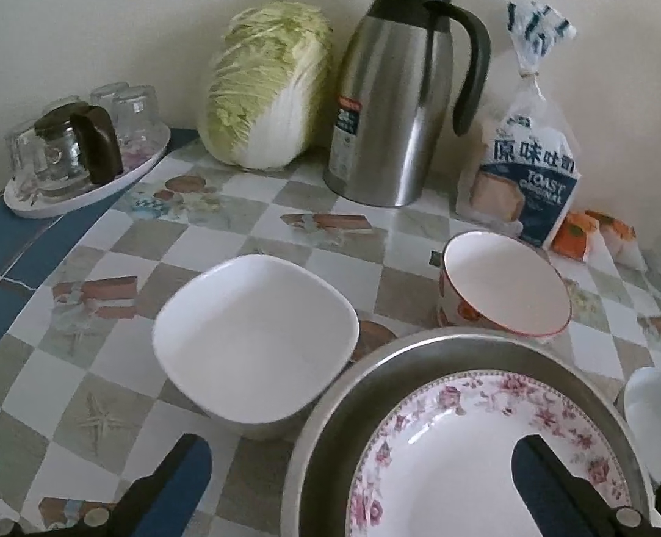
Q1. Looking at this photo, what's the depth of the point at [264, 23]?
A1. About 13.3 inches from the camera.

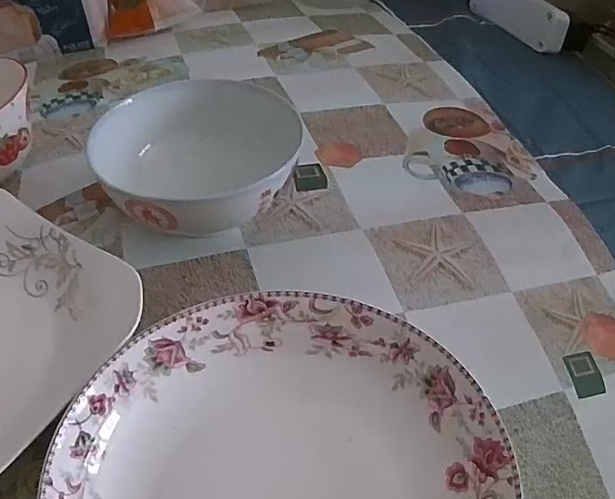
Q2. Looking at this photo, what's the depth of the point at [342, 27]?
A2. About 20.5 inches from the camera.

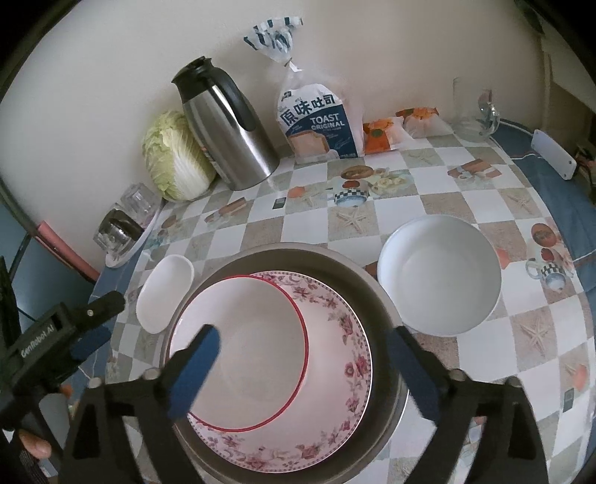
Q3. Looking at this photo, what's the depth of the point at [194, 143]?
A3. About 15.4 inches from the camera.

